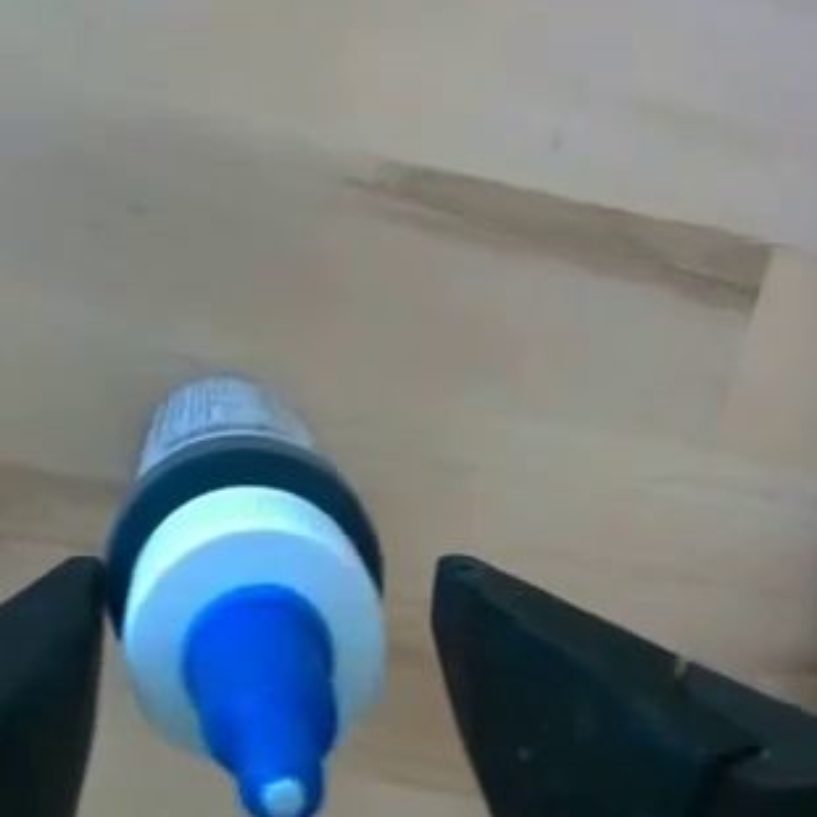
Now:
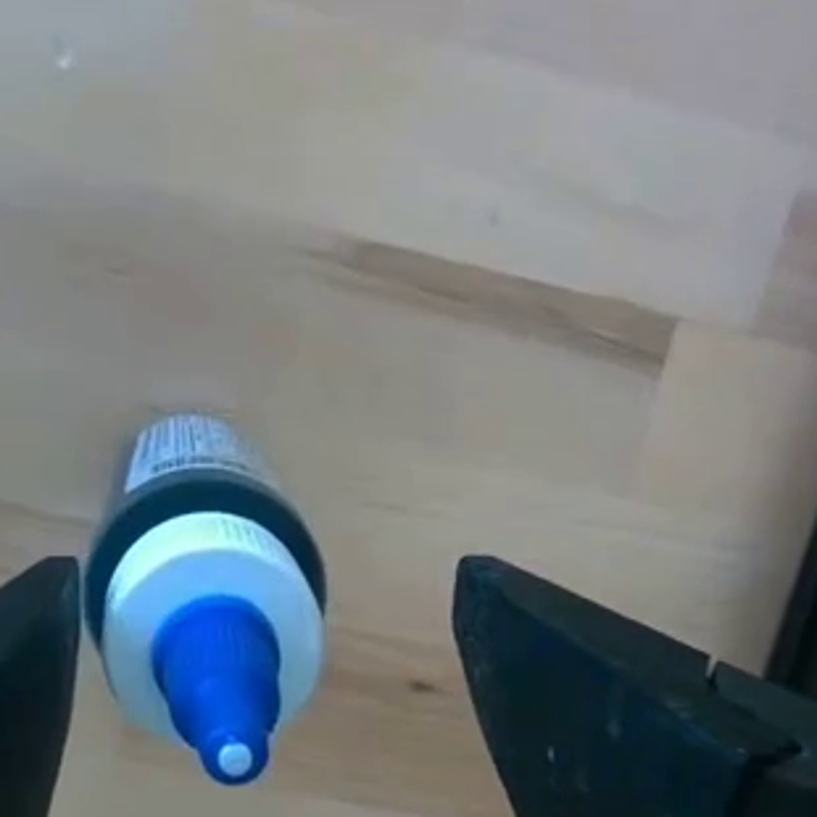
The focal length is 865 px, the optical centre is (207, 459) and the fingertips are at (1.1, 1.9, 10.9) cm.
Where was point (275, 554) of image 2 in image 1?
[321, 531]
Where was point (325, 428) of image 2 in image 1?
[373, 380]
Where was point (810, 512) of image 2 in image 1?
out of view
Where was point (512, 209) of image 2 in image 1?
[582, 128]
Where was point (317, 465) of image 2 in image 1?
[363, 421]
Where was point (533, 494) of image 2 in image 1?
[604, 448]
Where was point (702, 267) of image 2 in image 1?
[801, 189]
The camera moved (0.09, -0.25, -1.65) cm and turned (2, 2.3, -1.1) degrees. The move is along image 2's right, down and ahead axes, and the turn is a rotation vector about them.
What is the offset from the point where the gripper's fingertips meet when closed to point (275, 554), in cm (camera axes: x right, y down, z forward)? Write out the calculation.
Match in image 1: (321, 531)
Lens distortion: small
With the camera's turn undone = (321, 531) rotated by (-2, -2.3, 1.1) degrees = (284, 563)
Parallax in x = 284 - 275 = 9 px, too small to triangulate
Depth by eye ≈ 9.7 cm
Right of the camera = (x - centre x) · depth / focal length = (275 - 207) · 9.7 / 865 = 0.8 cm
Down from the camera = (y - centre y) · depth / focal length = (554 - 459) · 9.7 / 865 = 1.1 cm
Offset = (right, down, depth) - fingertips = (0.8, 1.1, 9.7) - (1.1, 1.9, 10.9) = (-0.3, -0.8, -1.2) cm
Is that point where the fingertips would close? maybe
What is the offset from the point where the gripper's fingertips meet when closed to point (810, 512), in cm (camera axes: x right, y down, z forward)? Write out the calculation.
Match in image 1: out of view, so can't triangulate
Depth by eye ≈ 20.6 cm
Right of the camera ≈ 14.6 cm
Down from the camera ≈ 1.3 cm
Offset = (right, down, depth) - fingertips = (14.6, 1.3, 20.6) - (1.1, 1.9, 10.9) = (13.5, -0.6, 9.7) cm
Is that point where the fingertips would close? no
